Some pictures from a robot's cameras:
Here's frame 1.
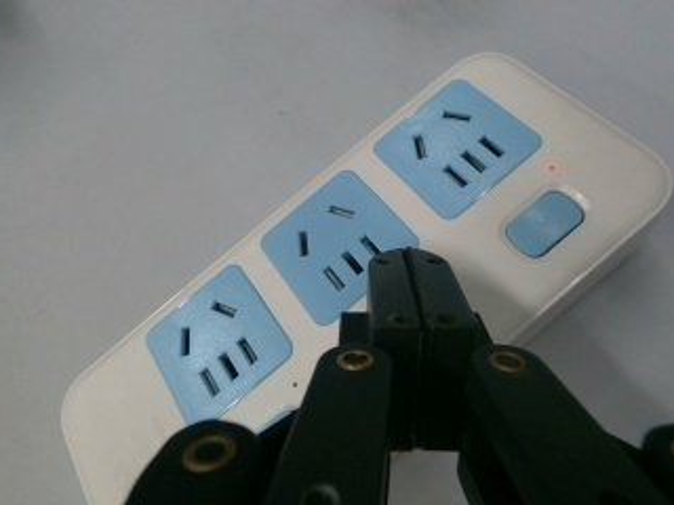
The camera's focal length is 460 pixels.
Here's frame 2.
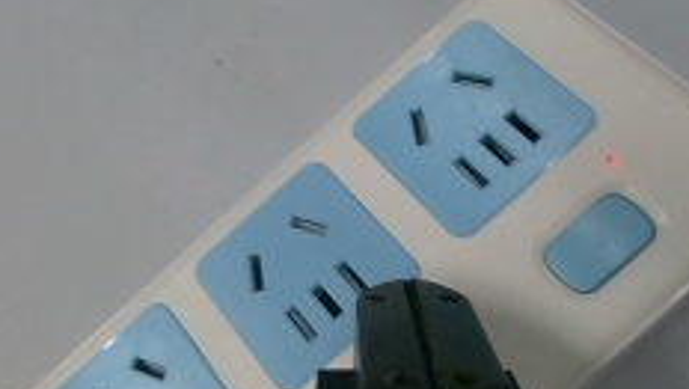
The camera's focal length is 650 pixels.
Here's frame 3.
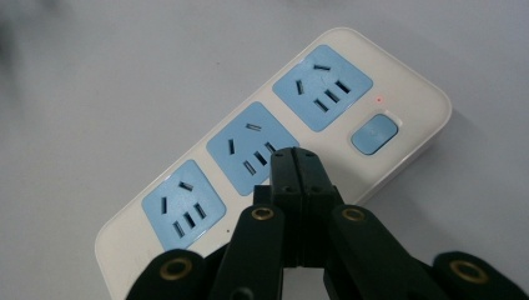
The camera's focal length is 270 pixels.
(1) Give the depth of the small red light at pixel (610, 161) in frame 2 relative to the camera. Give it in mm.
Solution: 112
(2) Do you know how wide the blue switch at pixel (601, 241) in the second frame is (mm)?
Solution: 11
